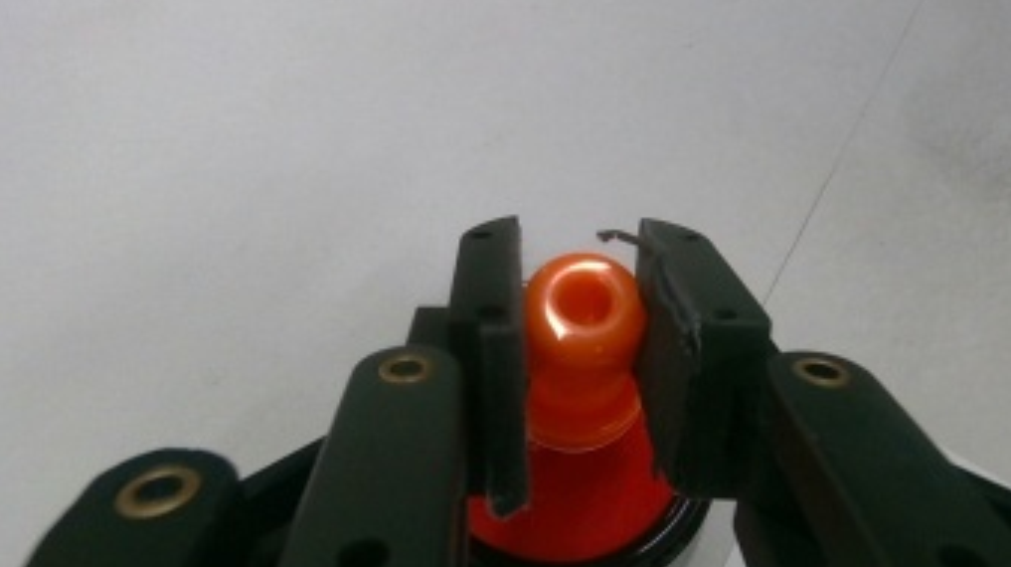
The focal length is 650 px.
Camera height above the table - 13 centimetres
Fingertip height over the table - 4 centimetres
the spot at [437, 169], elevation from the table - 0 centimetres
